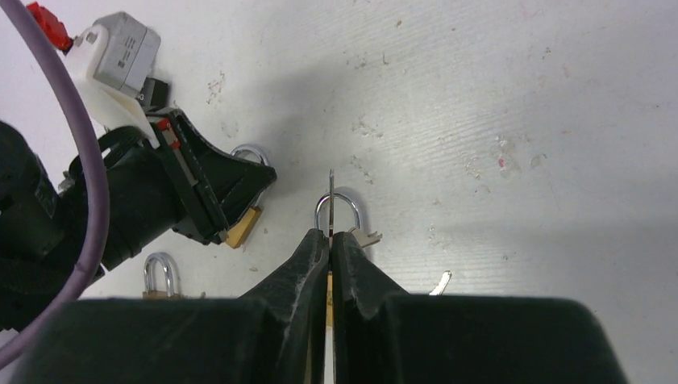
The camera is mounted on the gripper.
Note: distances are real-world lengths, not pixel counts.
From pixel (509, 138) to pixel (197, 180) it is 216 mm.
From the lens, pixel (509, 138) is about 238 mm away.
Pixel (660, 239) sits 204 mm from the camera.
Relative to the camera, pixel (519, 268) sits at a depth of 241 mm.
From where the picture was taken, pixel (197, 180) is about 240 mm away.
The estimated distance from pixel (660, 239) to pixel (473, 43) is 167 mm.
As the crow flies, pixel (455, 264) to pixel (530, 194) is 72 mm.
